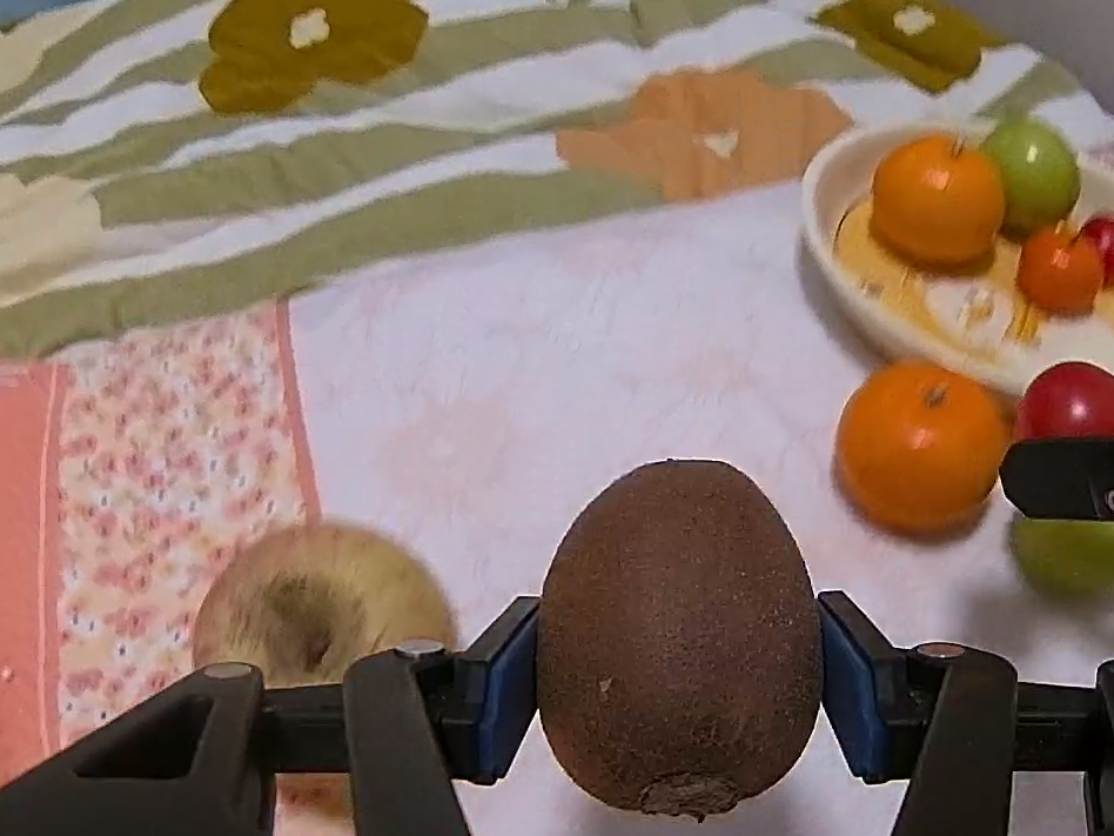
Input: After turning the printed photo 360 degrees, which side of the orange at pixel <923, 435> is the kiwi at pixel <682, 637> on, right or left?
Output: left
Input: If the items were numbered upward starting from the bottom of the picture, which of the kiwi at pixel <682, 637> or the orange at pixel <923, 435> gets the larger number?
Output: the orange
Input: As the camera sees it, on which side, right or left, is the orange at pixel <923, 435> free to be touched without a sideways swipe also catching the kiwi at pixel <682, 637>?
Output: right
